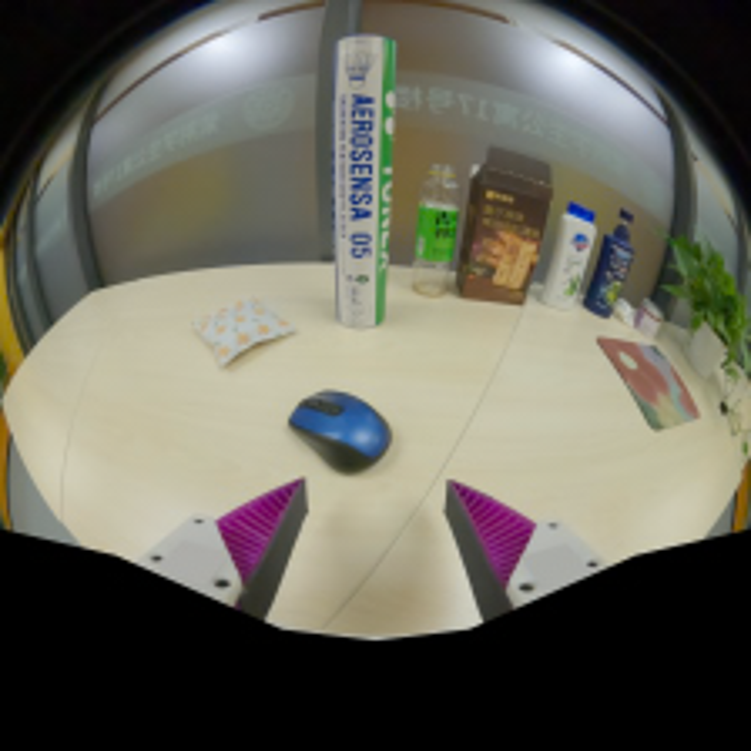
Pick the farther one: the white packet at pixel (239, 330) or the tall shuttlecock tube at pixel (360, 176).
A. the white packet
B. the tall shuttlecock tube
A.
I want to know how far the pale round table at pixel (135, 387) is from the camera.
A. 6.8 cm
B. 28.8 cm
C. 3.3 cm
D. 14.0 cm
B.
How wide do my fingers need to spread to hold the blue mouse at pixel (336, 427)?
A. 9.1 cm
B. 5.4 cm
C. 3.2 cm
B.
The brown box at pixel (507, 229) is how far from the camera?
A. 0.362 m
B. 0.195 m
A.
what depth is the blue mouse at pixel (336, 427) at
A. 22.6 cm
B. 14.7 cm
A.
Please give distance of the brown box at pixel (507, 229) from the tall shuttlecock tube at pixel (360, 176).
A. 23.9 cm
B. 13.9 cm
A.
